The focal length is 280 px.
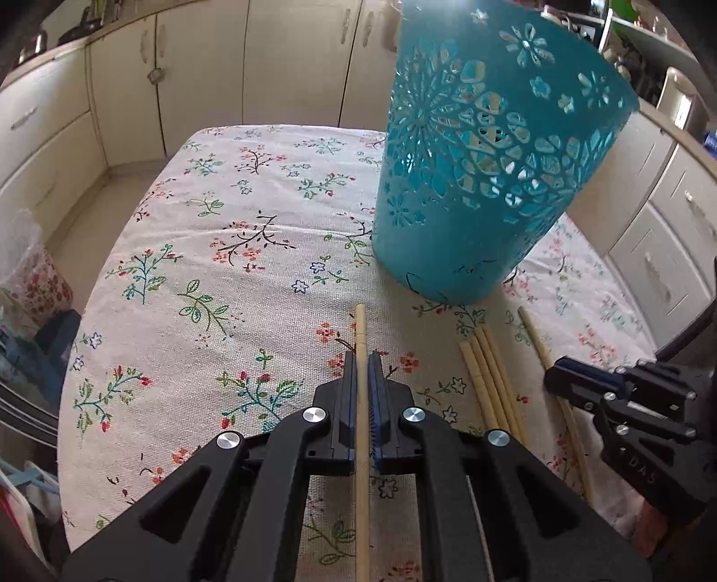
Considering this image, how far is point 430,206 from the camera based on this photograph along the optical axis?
122 millimetres

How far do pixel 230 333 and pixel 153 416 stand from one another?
5.9cm

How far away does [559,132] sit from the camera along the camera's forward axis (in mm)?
68

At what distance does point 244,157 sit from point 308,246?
140mm

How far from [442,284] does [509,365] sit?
0.217 feet

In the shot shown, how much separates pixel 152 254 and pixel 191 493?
0.157 metres

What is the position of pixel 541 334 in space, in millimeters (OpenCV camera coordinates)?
(132, 32, 164)

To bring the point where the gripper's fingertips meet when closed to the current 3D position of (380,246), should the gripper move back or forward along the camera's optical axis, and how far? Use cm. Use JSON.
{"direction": "forward", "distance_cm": 4.2}

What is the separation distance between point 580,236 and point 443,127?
32.1 centimetres

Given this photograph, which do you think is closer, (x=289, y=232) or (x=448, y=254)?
(x=448, y=254)

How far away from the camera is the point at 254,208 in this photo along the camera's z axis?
0.188 meters

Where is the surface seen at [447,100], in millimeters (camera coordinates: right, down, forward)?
(35, -73, 83)

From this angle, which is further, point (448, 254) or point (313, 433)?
point (448, 254)

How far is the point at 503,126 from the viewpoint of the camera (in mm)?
76

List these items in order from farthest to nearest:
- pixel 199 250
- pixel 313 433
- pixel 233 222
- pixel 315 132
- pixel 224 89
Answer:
pixel 224 89, pixel 315 132, pixel 233 222, pixel 199 250, pixel 313 433

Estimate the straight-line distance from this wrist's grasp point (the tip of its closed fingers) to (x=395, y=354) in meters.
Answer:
0.022

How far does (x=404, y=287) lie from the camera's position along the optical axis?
169 mm

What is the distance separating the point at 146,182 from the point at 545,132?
1.302 metres

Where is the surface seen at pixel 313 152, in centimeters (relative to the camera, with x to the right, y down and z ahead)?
(-4.4, -14.1, 25.6)

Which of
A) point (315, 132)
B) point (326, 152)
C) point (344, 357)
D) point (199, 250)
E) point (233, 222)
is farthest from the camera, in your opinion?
point (315, 132)

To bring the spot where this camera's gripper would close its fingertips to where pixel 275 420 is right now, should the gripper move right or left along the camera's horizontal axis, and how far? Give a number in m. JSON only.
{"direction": "left", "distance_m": 0.035}

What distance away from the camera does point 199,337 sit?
12.1 centimetres

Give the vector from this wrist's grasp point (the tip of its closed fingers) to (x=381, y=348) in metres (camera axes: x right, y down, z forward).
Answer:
(0.013, -0.005, 0.009)

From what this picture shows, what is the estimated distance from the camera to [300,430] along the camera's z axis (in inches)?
2.65

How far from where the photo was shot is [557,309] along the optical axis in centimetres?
18.3

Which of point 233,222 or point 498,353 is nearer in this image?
point 498,353

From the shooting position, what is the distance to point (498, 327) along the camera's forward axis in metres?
0.161
